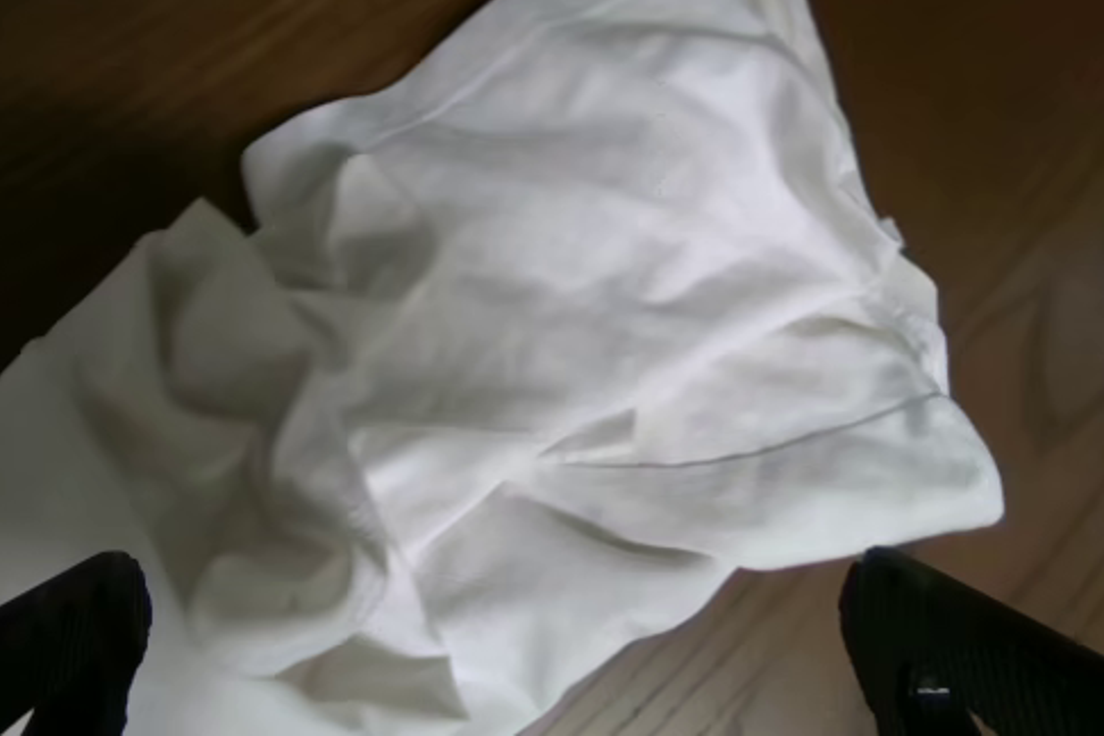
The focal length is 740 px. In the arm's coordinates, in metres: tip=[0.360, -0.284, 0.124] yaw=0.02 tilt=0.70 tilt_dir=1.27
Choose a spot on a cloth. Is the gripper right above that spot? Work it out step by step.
Cloth: pixel (439, 421)
Where the gripper would land: (392, 531)
Gap right in the picture ≈ 0.013 m
Gap up in the picture ≈ 0.029 m
Picture right, in the arm's axes = (cos(yaw), sin(yaw)) = (cos(0.02), sin(0.02)) = (1.000, 0.020)
Picture up, in the arm's axes = (-sin(yaw), cos(yaw)) = (-0.020, 1.000)
Move = gap right * picture right + gap up * picture up = 0.013 * (1.000, 0.020) + 0.029 * (-0.020, 1.000) = (0.012, 0.029) m
Goal = tip + move = (0.360, -0.284) + (0.012, 0.029) = (0.372, -0.255) m
Distance to move = sqrt(0.012^2 + 0.029^2) = 0.031 m
Lined up (within 0.02 m)? 0.031 >= 0.02, so no
